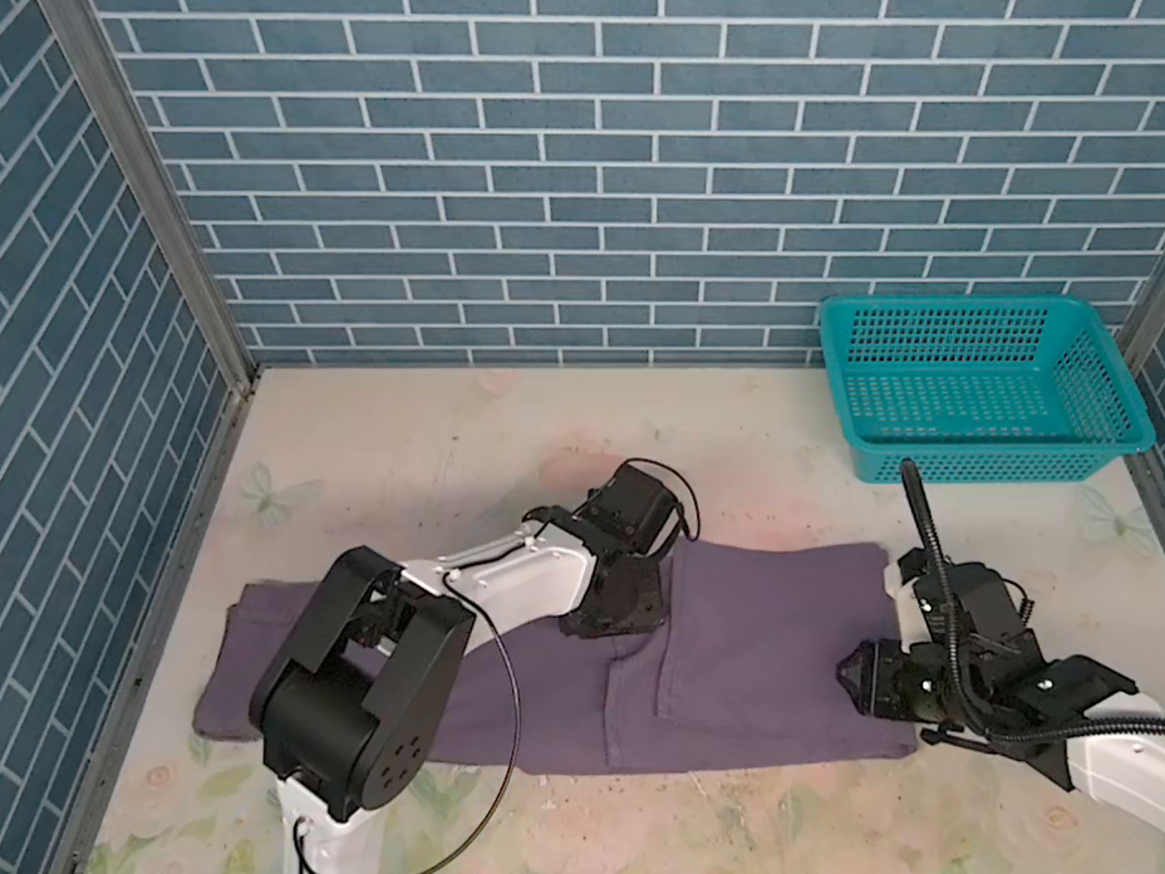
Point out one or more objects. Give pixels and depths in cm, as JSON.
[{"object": "teal plastic basket", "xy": [1009, 387], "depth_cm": 122.5}]
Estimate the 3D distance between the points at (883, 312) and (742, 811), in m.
0.646
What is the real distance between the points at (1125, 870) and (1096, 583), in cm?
31.6
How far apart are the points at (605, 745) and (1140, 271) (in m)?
0.869
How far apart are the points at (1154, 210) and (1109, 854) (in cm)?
71.8
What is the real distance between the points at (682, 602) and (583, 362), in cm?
42.4
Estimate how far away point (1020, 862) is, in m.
0.844
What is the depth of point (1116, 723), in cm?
58.0
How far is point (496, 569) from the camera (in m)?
0.617
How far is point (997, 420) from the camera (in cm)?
119.0
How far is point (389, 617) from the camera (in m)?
0.567
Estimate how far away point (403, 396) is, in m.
1.212
